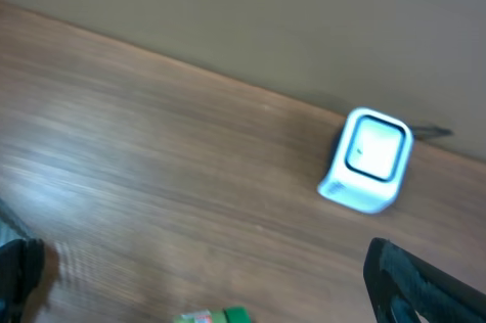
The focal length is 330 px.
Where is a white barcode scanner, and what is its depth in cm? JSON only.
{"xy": [361, 181], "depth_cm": 44.4}
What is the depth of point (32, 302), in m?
0.401
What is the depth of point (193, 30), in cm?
52.5
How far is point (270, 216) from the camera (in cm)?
47.5
